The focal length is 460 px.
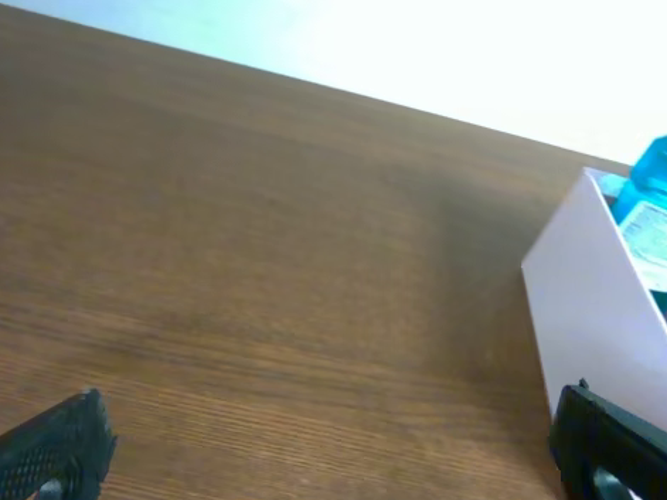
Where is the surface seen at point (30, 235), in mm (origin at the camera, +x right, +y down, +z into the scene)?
(-186, -9, 280)

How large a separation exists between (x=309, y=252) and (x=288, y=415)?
4.90 inches

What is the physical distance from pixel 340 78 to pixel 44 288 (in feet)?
1.346

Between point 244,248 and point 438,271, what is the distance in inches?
5.57

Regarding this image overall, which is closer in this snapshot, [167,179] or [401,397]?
[401,397]

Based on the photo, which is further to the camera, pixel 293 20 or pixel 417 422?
pixel 293 20

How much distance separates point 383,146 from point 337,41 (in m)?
0.149

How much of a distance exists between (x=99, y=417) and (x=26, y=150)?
0.326m

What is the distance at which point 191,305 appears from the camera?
0.877ft

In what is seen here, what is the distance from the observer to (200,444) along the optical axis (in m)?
0.210

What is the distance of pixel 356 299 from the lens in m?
0.300

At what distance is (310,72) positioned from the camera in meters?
0.549

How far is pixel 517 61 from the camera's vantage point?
51.9 centimetres

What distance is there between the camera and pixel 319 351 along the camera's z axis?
0.862 feet

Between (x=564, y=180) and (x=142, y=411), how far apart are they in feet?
1.560

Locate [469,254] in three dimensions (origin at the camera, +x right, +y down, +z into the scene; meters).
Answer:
(0.108, 0.003, 0.364)

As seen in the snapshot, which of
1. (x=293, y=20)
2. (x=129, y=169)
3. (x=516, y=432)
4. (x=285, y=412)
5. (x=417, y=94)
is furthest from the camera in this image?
(x=417, y=94)

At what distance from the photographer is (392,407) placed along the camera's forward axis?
246 millimetres

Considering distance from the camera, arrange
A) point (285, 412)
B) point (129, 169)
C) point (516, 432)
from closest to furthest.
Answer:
point (285, 412)
point (516, 432)
point (129, 169)

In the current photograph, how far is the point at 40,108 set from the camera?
1.271 ft

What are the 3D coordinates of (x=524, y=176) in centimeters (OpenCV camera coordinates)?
(20.5, -7.9, 49.2)

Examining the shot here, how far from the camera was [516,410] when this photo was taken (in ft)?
0.860

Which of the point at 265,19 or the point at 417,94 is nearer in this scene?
the point at 265,19
